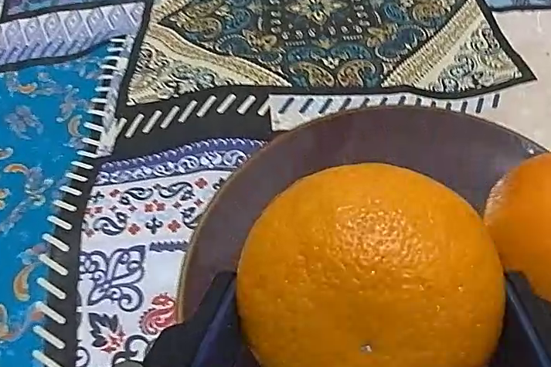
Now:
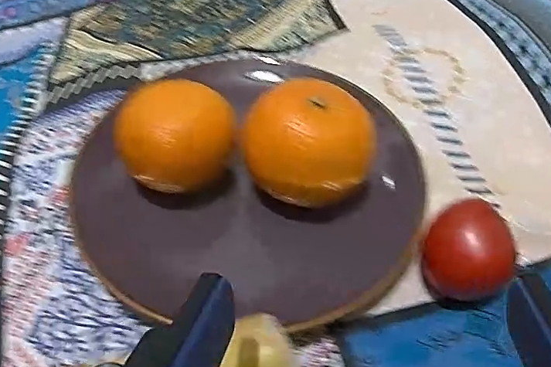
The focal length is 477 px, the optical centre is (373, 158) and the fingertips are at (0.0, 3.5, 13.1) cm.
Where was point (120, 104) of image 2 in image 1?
[256, 173]
